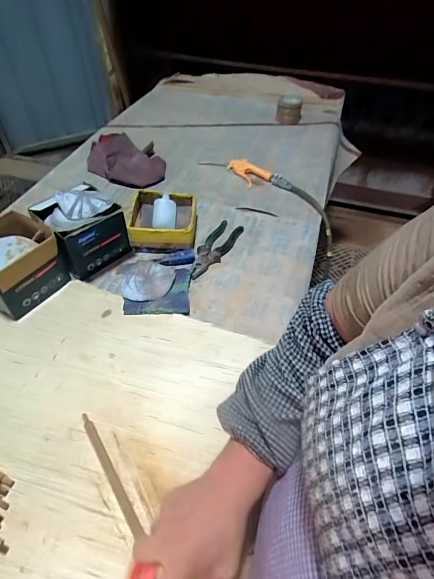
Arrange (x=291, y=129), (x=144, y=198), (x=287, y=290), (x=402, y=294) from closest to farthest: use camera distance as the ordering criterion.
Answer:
1. (x=402, y=294)
2. (x=287, y=290)
3. (x=144, y=198)
4. (x=291, y=129)

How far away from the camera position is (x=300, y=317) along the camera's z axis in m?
0.355

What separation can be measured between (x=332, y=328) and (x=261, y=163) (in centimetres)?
76.4

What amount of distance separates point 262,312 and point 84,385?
1.072 feet

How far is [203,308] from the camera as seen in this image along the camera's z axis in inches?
25.94

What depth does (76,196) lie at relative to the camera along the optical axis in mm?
635

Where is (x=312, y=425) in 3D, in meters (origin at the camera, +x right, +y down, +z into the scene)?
(0.066, 0.093, 0.239)

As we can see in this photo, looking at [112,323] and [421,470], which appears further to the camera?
[112,323]

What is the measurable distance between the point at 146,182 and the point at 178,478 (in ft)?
2.227

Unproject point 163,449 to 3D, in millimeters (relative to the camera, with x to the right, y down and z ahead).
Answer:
(-75, 224, 488)

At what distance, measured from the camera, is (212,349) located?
592 mm

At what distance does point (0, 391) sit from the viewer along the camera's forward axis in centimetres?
53.6

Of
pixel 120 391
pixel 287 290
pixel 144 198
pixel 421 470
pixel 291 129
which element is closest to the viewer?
pixel 421 470

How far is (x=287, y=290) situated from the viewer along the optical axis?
686 millimetres

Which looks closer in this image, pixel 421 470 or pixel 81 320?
pixel 421 470

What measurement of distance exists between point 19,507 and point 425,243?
1.759 ft

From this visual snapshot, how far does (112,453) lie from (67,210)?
0.416 m

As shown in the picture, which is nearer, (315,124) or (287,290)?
(287,290)

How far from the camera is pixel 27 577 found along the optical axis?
0.396 metres

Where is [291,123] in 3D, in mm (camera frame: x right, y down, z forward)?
(236, -523, 1101)

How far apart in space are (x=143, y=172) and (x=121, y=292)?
0.372 m

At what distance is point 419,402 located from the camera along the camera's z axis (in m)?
0.181

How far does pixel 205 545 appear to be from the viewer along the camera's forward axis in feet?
1.042
